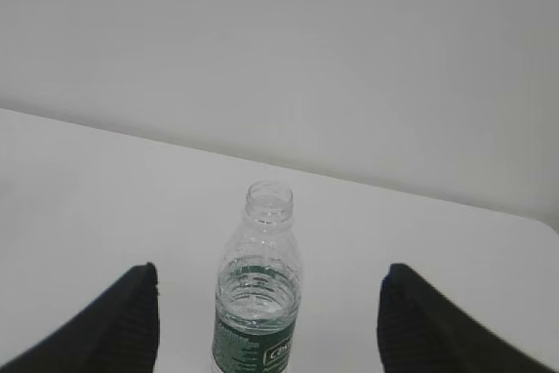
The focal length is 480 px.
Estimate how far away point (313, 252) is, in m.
0.502
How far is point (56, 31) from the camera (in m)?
0.616
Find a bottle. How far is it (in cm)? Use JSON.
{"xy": [259, 278], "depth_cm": 31.3}
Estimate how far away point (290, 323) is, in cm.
32.7
